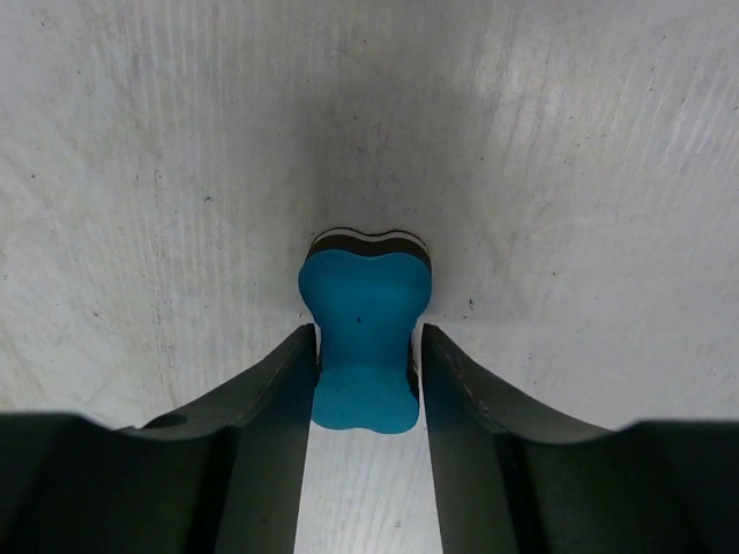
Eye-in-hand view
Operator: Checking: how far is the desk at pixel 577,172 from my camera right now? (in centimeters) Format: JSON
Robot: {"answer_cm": 13.0}
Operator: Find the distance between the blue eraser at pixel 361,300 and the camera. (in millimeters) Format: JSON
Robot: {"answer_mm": 133}
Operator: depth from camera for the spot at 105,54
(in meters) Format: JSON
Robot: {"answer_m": 0.128}
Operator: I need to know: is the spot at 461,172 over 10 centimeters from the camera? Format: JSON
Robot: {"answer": true}
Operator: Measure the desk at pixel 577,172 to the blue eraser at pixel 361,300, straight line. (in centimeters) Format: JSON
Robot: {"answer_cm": 7.3}
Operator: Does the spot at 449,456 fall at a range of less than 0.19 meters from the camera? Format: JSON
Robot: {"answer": true}
